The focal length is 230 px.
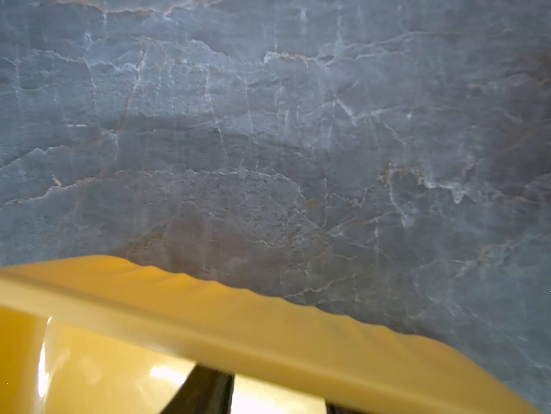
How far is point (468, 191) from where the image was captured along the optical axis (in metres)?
0.11

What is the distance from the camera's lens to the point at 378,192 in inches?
4.35

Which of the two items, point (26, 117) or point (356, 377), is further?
point (26, 117)

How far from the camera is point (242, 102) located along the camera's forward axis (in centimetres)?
11.7

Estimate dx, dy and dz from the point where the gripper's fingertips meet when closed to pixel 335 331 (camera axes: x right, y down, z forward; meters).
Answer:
(0.025, 0.000, 0.006)

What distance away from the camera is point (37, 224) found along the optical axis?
0.421 ft

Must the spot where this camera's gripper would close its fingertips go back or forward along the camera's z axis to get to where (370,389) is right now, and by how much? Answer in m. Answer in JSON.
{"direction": "back", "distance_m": 0.027}

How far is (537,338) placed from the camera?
10.3cm

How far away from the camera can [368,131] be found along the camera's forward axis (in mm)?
111

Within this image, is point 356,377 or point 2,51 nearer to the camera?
point 356,377

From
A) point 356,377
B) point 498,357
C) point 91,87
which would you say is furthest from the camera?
point 91,87

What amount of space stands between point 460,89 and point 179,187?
0.14 m

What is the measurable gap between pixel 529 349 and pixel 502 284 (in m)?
0.03

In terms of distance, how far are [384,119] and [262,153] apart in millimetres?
60

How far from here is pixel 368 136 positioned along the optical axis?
111 mm

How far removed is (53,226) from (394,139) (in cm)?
18.4

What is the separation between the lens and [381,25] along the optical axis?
111 millimetres

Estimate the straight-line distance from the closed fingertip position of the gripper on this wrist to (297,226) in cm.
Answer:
4.7

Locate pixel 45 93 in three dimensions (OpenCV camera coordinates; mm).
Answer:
(-127, -58, 128)

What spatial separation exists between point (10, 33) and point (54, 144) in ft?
0.21

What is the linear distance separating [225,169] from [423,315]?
0.12m

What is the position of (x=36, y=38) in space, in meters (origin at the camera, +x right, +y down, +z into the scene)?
(-0.133, -0.088, 0.129)

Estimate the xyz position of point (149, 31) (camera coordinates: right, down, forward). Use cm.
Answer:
(-6.6, -8.7, 12.2)

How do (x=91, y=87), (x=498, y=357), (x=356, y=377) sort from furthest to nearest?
1. (x=91, y=87)
2. (x=498, y=357)
3. (x=356, y=377)

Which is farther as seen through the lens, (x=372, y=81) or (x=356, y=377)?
(x=372, y=81)

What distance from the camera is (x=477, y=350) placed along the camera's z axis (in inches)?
4.16

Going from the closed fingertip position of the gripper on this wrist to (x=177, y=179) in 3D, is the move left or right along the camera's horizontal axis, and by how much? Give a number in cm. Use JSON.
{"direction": "left", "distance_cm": 5.2}
